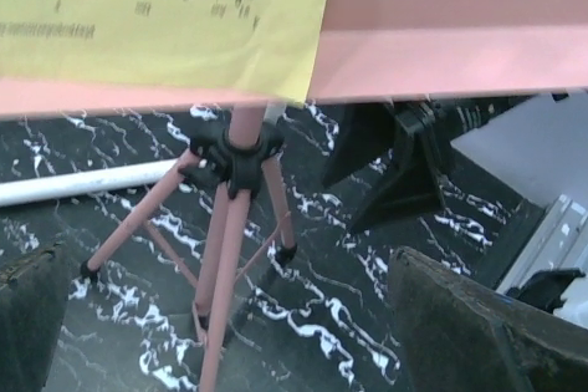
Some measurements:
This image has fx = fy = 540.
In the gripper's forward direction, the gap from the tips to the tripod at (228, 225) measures 5.2 in.
